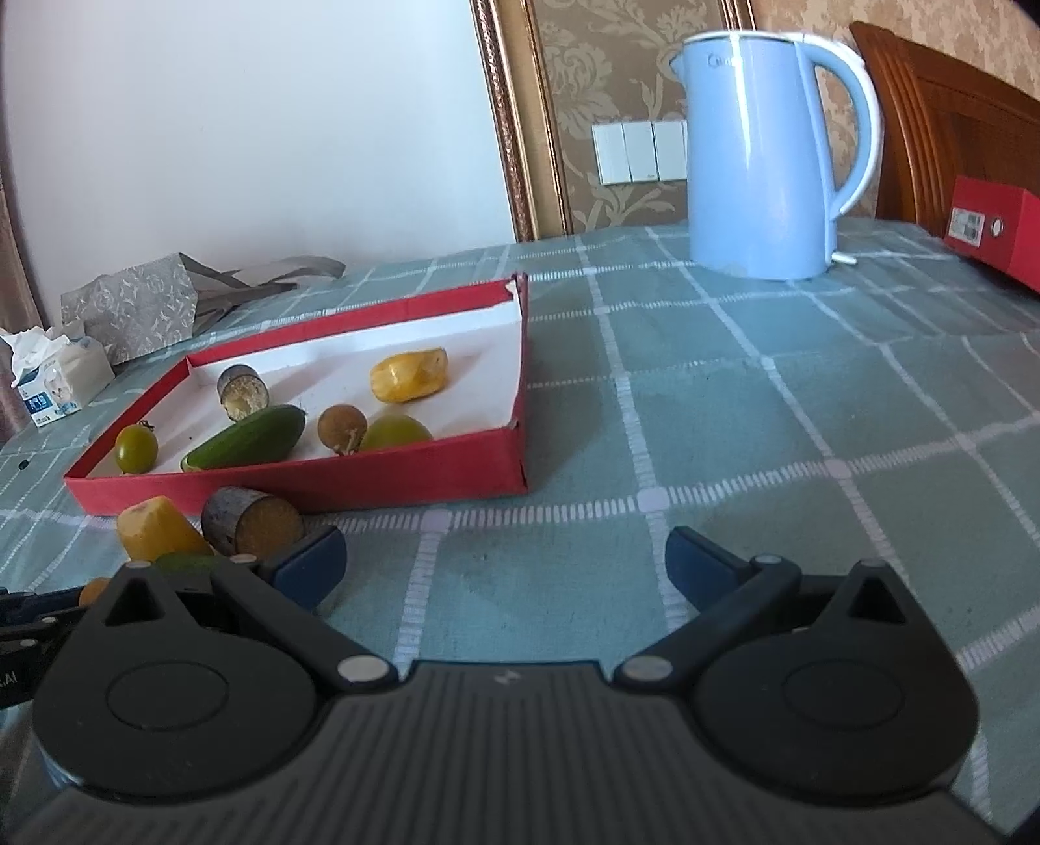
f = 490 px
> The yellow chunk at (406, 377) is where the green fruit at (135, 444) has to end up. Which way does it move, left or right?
right
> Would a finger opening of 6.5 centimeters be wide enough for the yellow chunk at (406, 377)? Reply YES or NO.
YES
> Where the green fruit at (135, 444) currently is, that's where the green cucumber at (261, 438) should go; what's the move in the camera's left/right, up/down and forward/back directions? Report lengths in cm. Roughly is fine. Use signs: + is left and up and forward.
[12, -1, 3]
